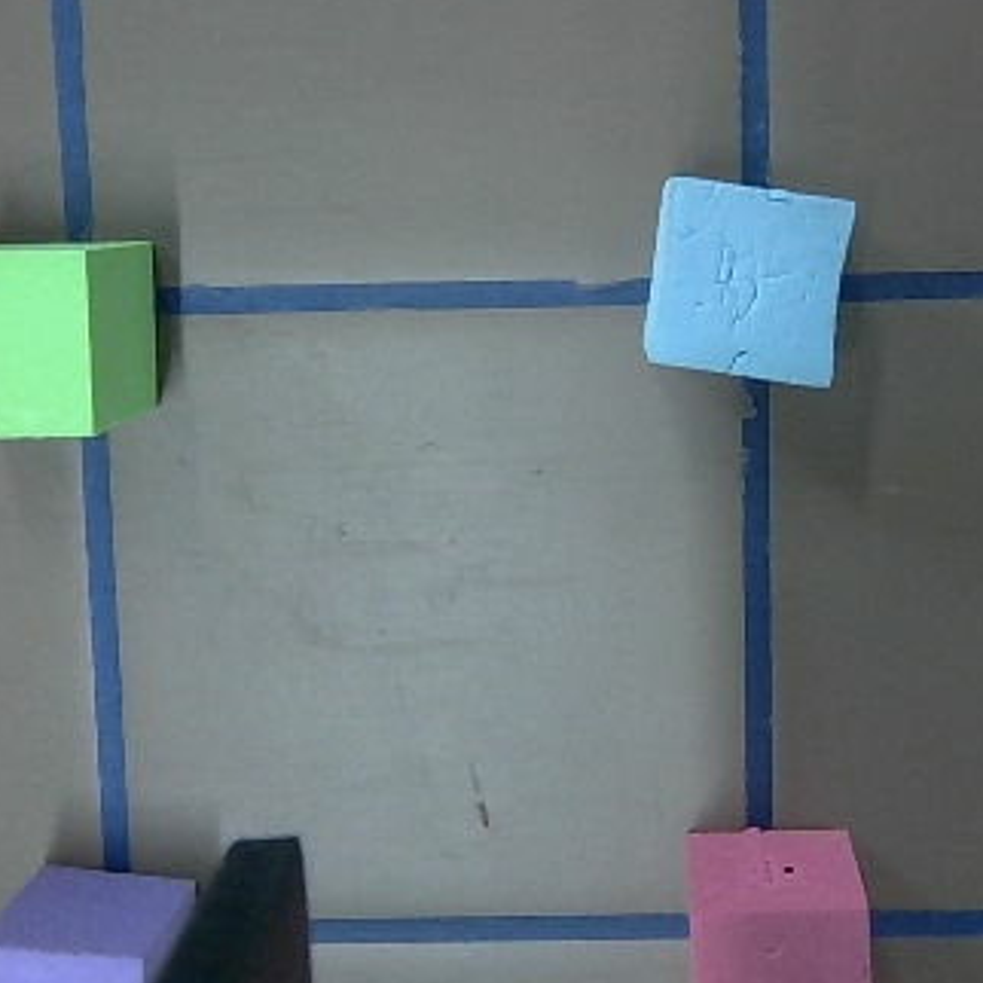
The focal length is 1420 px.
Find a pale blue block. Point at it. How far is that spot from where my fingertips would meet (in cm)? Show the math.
Where the fingertips would meet: pixel (728, 861), depth ~ 16.0 cm
Pale blue block: pixel (749, 257), depth ~ 44.4 cm
Ahead = object depth - fingertip depth = 44.4 - 16.0 = 28.4 cm
Right of the fingertips ~ 2.9 cm
Down from the fingertips ~ -8.8 cm
Distance = sqrt(ahead**2 + right**2 + down**2) = sqrt(28.4**2 + 2.9**2 + (-8.8)**2) = 29.9 cm
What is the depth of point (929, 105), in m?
0.497
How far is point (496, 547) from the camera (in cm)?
51.6
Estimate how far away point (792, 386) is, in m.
0.508
